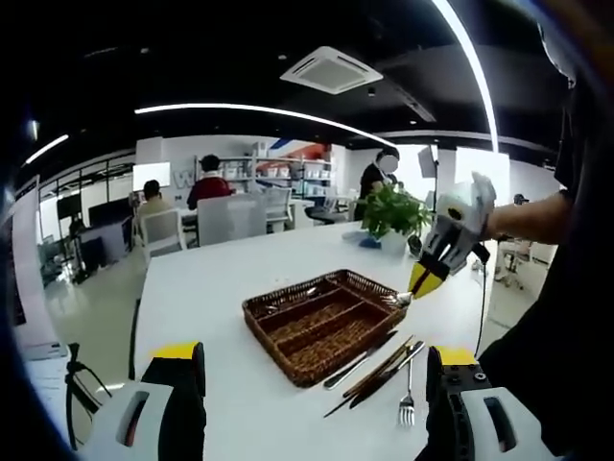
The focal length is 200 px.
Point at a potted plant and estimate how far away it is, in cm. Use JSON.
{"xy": [391, 213], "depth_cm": 85.3}
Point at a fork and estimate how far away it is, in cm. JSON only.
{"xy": [409, 389], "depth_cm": 26.9}
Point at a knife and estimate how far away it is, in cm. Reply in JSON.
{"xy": [360, 357], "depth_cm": 35.8}
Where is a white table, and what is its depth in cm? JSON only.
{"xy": [211, 317], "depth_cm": 45.1}
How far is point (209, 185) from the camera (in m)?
1.928
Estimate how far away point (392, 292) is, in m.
0.519
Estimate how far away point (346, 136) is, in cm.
577.8
